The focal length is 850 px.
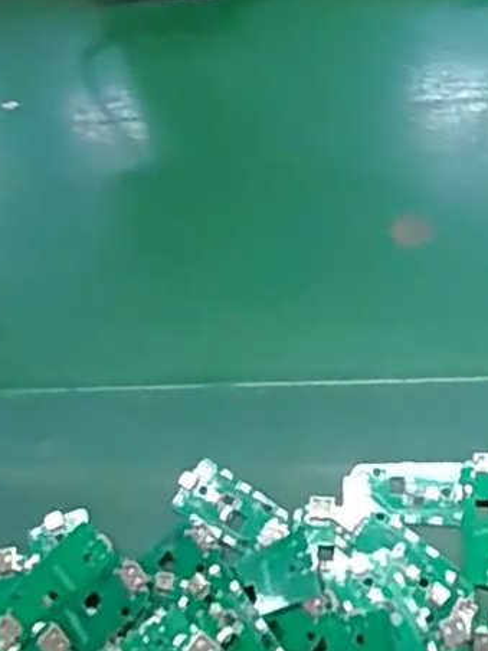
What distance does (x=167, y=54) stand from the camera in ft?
2.364

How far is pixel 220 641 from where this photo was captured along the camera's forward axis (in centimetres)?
42.4

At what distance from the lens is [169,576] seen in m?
0.447

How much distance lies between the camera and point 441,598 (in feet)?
1.378

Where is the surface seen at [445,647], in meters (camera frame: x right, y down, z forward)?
(0.094, 0.146, 0.406)

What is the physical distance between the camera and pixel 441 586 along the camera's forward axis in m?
0.423

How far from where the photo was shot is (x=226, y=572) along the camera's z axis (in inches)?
17.25

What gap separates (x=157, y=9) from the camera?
0.725 metres

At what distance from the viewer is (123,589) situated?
0.444 meters

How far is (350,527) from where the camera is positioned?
442 mm

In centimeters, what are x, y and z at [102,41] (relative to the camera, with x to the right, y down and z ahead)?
(-12.3, -24.9, 72.3)

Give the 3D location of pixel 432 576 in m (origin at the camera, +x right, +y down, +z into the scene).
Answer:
(0.093, 0.121, 0.427)
